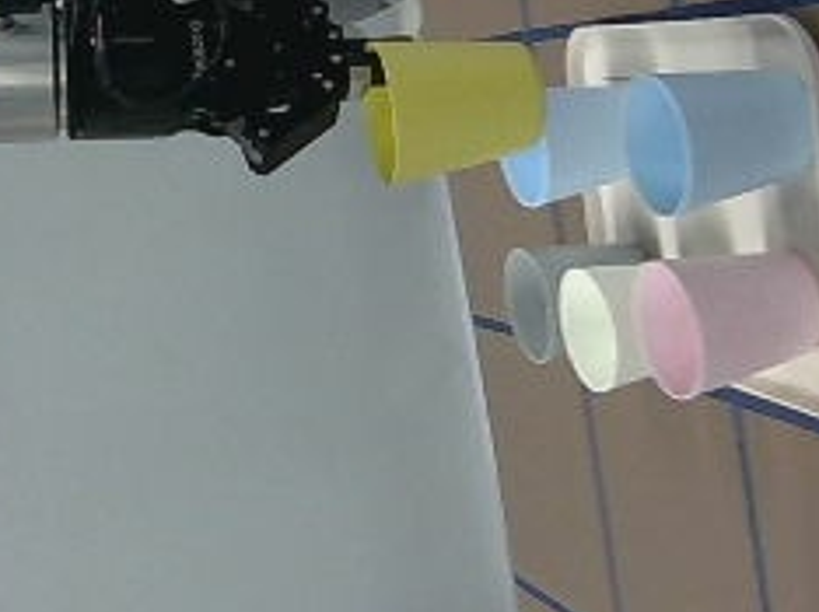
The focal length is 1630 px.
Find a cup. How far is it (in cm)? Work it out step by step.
Location: (719, 319)
Endpoints: (641, 339), (817, 280)
Size in the image = sqrt((817 - 641)**2 + (339 - 280)**2) = 186 px
True size ~ 9.9 cm
Distance from the camera = focal length * true size / size in the image = 1630 * 9.9 / 186 = 86.8 cm
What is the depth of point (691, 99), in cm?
83.0
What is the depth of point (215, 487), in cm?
256.6
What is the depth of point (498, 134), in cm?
89.3
